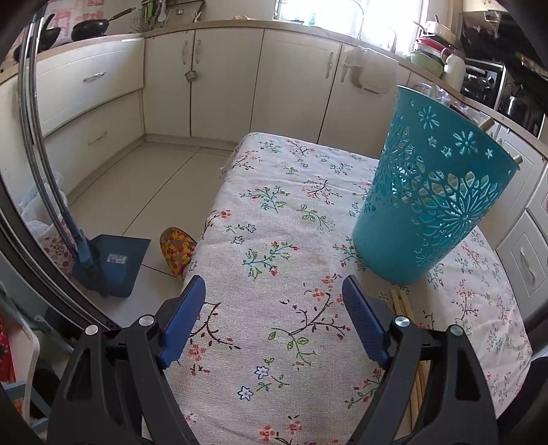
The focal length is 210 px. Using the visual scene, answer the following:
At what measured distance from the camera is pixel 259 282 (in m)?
0.158

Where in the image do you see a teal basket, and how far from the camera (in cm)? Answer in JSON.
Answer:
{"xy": [435, 192], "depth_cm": 10.9}

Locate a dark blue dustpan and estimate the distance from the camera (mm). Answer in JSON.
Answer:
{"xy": [115, 262], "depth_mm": 542}

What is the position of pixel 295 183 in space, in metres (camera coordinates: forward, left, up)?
(0.264, -0.029, 0.050)

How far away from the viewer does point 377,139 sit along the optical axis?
0.951 m

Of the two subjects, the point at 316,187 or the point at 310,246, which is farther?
the point at 316,187

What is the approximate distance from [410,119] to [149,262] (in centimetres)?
73.1

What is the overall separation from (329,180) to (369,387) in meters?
0.253

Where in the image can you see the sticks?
(406, 312)

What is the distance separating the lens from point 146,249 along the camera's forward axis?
626mm

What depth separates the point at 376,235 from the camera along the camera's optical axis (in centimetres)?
17.1

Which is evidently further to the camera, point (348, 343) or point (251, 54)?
point (251, 54)

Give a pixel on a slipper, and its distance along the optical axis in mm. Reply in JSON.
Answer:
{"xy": [176, 246], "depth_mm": 534}

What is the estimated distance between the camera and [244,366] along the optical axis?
108 millimetres

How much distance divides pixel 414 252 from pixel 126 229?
0.865 metres

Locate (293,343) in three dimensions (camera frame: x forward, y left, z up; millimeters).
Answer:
(125, -14, -82)

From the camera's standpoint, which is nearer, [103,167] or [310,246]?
[310,246]

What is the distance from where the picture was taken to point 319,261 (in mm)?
181

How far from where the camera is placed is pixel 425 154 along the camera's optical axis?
0.106 meters

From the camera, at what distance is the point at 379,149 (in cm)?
98.5

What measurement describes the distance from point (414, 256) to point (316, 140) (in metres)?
1.016

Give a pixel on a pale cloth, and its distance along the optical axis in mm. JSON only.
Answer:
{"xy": [274, 240], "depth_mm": 191}
